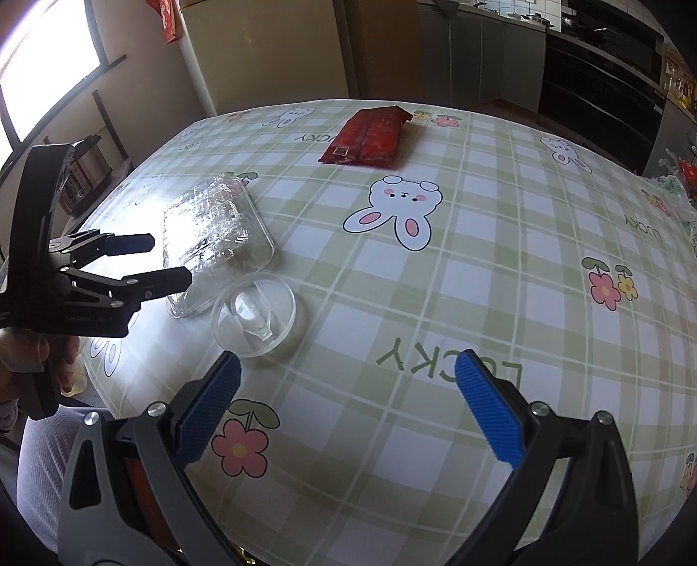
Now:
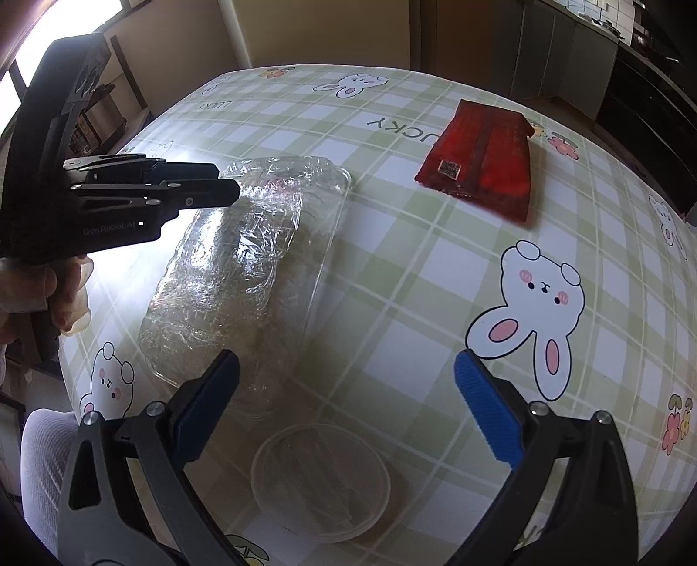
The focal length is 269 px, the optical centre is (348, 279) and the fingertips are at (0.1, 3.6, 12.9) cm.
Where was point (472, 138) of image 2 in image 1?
[357, 130]
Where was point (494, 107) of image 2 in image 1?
[379, 108]
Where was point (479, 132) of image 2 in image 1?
[362, 125]
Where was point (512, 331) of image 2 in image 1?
[376, 218]
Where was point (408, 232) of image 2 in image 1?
[311, 186]
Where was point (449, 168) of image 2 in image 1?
[341, 150]
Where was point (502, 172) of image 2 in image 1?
[375, 143]
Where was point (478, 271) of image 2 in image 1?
[353, 195]
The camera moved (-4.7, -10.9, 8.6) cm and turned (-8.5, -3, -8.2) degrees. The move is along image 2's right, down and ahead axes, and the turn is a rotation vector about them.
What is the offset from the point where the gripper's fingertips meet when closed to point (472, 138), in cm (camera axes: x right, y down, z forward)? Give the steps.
In image 1: (357, 130)
Lens distortion: too large to triangulate
Depth by eye ≈ 18.4 cm
Right of the camera ≈ 10.3 cm
Down from the camera ≈ -11.7 cm
From the fingertips = (right, down, depth) − fingertips = (10.3, -11.7, 18.4) − (0.1, 3.6, 12.9) = (10.2, -15.3, 5.5) cm
If I closed now, would that point be between the fingertips? no
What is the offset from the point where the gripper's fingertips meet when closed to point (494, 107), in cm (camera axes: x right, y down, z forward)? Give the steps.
In image 1: (379, 108)
Lens distortion: too large to triangulate
Depth by eye ≈ 19.4 cm
Right of the camera ≈ 14.3 cm
Down from the camera ≈ -16.8 cm
From the fingertips = (right, down, depth) − fingertips = (14.3, -16.8, 19.4) − (0.1, 3.6, 12.9) = (14.2, -20.4, 6.5) cm
If I closed now, would that point be between the fingertips? no
